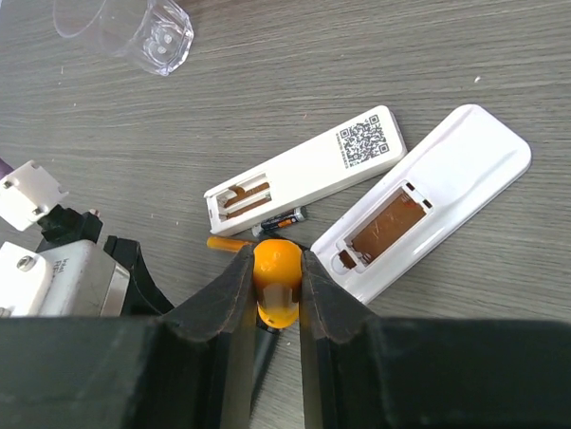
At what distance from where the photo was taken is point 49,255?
13.0 centimetres

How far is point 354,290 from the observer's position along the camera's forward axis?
0.718 ft

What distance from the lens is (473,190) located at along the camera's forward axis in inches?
7.47

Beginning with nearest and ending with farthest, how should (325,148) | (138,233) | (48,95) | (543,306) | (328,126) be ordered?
(543,306) → (325,148) → (328,126) → (138,233) → (48,95)

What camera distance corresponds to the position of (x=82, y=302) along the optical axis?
0.120 m

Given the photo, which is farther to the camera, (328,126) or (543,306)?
(328,126)

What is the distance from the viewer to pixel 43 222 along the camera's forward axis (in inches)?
5.38

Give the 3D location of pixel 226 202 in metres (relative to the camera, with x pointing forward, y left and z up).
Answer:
(0.280, 0.045, 0.009)

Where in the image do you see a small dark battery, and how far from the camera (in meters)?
(282, 218), 0.260 meters

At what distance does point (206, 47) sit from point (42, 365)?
349 mm

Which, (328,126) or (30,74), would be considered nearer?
(328,126)

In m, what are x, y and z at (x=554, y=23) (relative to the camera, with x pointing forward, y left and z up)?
(0.198, -0.145, 0.103)

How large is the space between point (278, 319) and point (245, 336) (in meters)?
0.042

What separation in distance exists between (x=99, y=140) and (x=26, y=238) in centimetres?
16.8

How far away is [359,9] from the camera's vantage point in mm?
260

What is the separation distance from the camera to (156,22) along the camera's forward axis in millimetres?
311

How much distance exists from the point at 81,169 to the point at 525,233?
421mm

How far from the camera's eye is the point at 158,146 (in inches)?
13.75
